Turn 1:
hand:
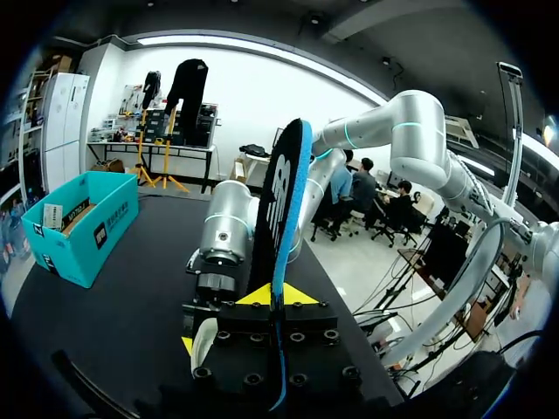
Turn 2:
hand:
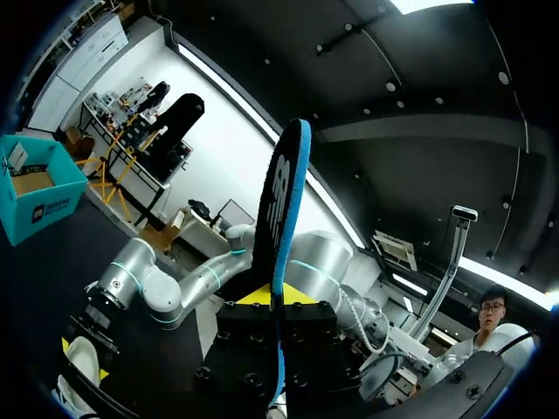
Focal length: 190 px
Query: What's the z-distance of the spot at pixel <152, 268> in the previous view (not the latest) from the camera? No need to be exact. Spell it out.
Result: Thirty-nine centimetres
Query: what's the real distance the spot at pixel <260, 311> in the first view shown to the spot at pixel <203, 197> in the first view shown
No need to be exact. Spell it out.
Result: Eighty-seven centimetres
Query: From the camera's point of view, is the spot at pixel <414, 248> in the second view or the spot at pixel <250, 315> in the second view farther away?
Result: The spot at pixel <414, 248> in the second view
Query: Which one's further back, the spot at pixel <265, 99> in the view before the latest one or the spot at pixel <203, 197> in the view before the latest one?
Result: The spot at pixel <265, 99> in the view before the latest one
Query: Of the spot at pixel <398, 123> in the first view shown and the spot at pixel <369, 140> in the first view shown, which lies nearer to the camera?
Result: The spot at pixel <398, 123> in the first view shown
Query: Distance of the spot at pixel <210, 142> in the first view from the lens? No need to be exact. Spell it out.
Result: Two hundred thirty-nine centimetres
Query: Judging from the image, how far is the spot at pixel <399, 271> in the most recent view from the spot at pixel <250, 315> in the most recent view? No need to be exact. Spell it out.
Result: Five hundred twenty-three centimetres
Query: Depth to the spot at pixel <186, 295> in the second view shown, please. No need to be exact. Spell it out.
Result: Forty-three centimetres
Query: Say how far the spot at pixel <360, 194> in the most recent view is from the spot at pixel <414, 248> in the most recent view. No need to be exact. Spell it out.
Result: One hundred sixty-seven centimetres
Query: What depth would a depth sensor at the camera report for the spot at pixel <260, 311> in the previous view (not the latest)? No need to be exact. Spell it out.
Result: Eight centimetres
